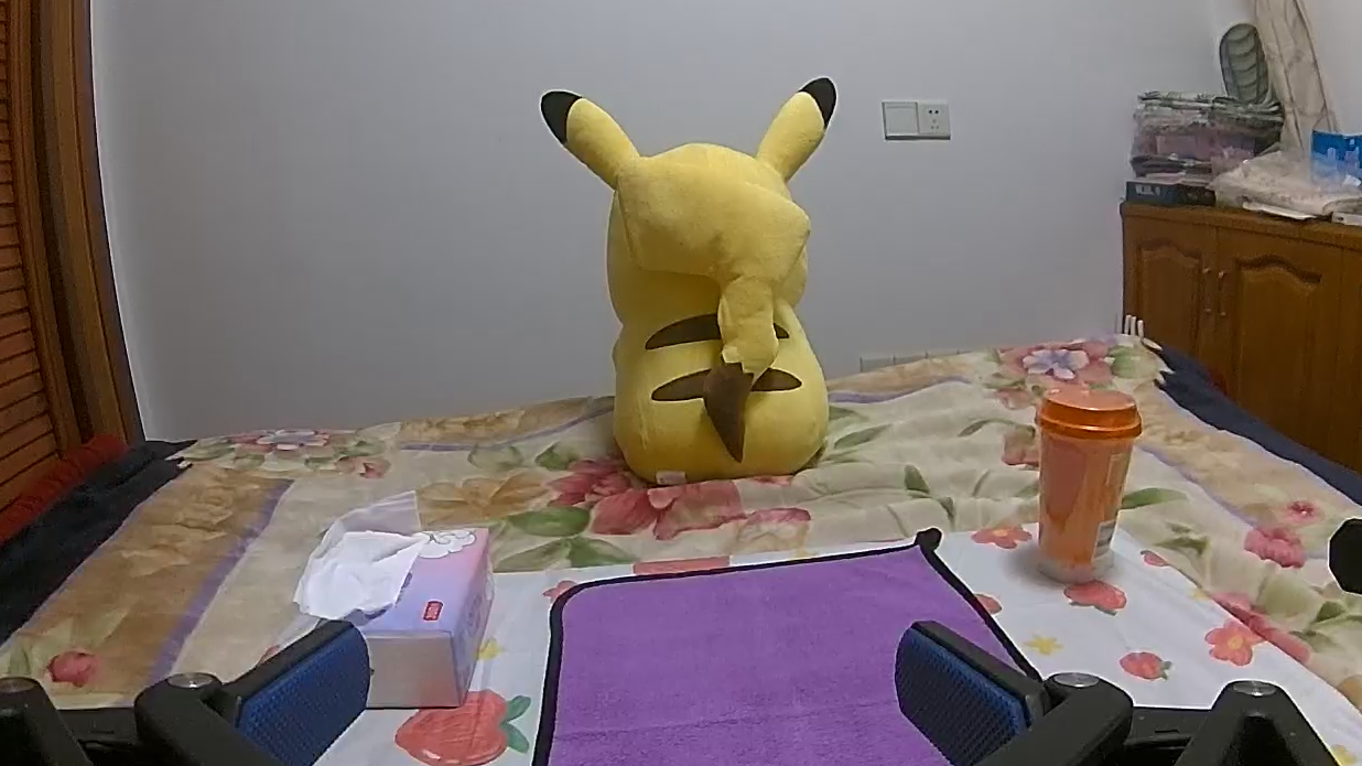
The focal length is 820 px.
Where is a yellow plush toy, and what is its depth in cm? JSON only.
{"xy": [706, 235], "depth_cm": 78.3}
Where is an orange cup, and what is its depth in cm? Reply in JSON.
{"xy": [1092, 429], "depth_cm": 50.9}
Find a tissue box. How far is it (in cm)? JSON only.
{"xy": [424, 638], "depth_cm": 45.9}
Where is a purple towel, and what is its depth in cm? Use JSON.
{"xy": [743, 683], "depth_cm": 47.3}
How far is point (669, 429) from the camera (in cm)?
83.6
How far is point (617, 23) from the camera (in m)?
1.653
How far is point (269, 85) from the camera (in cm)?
162.3
